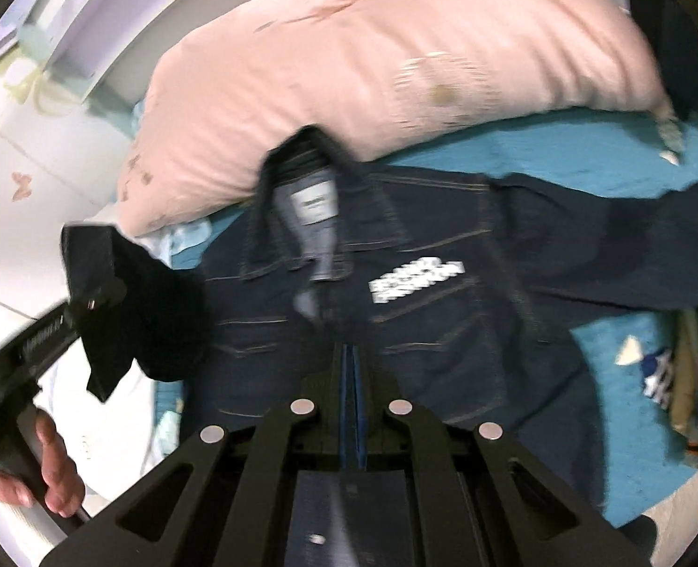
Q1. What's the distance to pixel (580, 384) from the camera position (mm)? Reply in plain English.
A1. The z-distance from the camera to pixel (580, 384) is 201 mm.

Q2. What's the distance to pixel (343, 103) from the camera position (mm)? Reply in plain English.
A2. The z-distance from the camera to pixel (343, 103) is 299 mm.

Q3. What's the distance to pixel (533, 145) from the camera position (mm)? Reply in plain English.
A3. The z-distance from the camera to pixel (533, 145) is 308 mm.

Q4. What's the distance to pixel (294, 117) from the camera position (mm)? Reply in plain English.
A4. The z-distance from the camera to pixel (294, 117) is 314 mm.

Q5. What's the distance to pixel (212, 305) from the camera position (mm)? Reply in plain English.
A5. The z-distance from the camera to pixel (212, 305) is 404 mm.

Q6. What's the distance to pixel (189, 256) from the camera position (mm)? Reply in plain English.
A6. The z-distance from the camera to pixel (189, 256) is 479 mm.

